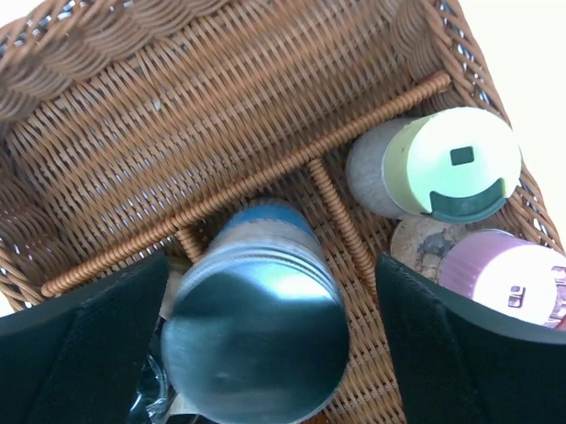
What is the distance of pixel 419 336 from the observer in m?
0.096

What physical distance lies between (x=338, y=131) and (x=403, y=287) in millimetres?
108

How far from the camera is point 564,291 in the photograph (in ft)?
0.491

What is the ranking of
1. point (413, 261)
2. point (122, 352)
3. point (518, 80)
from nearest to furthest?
point (122, 352) → point (413, 261) → point (518, 80)

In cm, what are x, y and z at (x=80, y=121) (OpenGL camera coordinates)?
(-13.5, 6.0, -23.8)

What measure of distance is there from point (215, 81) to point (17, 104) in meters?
0.121

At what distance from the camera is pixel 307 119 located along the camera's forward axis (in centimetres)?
24.4

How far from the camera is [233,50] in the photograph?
0.771 ft

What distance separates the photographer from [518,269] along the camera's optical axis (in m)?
0.149

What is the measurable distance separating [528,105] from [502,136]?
14.7 cm

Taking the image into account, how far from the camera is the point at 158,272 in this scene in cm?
13.6

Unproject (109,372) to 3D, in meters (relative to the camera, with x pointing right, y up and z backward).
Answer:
(-0.048, -0.045, -0.099)

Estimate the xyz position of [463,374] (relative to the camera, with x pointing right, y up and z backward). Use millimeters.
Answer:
(37, -33, -72)

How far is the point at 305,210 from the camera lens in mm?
252

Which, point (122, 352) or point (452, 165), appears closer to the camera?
point (122, 352)

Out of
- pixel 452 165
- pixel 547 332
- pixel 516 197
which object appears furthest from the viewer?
pixel 516 197

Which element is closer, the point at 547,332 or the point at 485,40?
the point at 547,332

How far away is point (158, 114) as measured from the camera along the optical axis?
0.782 feet

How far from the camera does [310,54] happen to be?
9.35 inches

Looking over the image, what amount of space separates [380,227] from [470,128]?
0.398ft

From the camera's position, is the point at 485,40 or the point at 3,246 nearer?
the point at 3,246

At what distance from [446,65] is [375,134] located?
5.1 cm

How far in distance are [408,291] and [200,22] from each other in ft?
0.695
